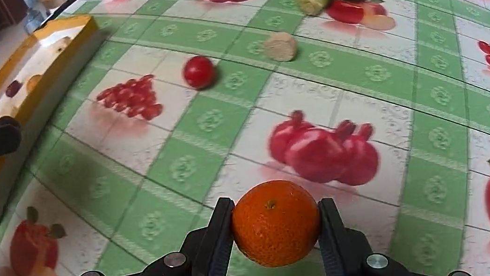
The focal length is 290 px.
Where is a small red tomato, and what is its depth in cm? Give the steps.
Position in the image: (198, 69)
Edge pixels: (199, 55), (199, 89)
Apparent size = 89 - 55 = 34 px
Real size ≈ 3.1 cm
Depth = focal length × real size / apparent size = 290 × 3.1 / 34 = 26.4 cm
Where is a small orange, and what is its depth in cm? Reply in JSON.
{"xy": [275, 225], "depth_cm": 10.0}
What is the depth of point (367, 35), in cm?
29.7
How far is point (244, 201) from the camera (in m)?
0.11
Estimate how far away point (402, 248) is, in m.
0.17
